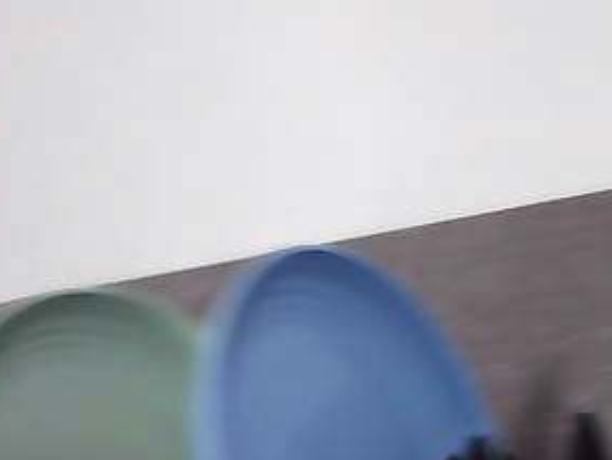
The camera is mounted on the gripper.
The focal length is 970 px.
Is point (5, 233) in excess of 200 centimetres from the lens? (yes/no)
No.

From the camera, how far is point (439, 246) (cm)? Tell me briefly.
76.8 centimetres.

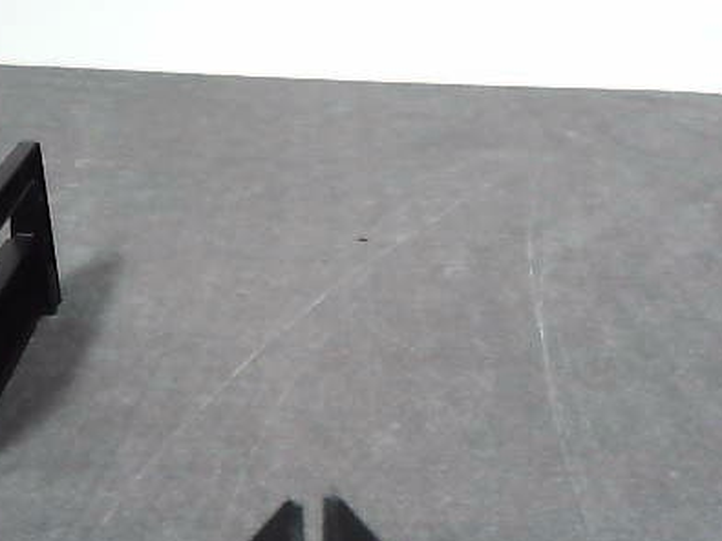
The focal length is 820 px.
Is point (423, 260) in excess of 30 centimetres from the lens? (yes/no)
Yes.

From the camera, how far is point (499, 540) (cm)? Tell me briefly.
27.3 centimetres.

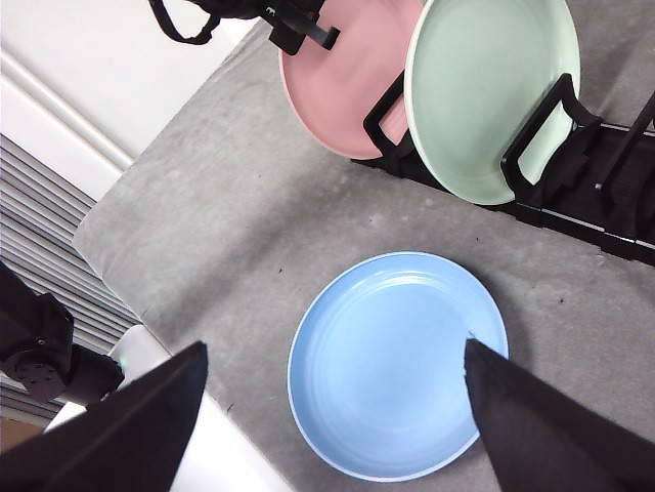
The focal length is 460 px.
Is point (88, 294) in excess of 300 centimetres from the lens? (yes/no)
No.

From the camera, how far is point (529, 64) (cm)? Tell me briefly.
42.3 centimetres.

